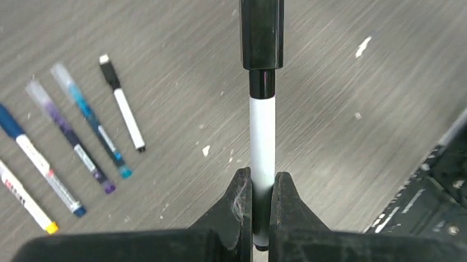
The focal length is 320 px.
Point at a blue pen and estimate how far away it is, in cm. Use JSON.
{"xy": [59, 72], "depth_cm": 33.6}
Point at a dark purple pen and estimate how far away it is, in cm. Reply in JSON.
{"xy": [35, 90], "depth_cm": 32.9}
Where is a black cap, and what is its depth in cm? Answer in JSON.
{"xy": [260, 6], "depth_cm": 9.4}
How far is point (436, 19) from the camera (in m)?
0.435
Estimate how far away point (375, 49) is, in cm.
41.0
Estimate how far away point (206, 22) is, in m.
0.379
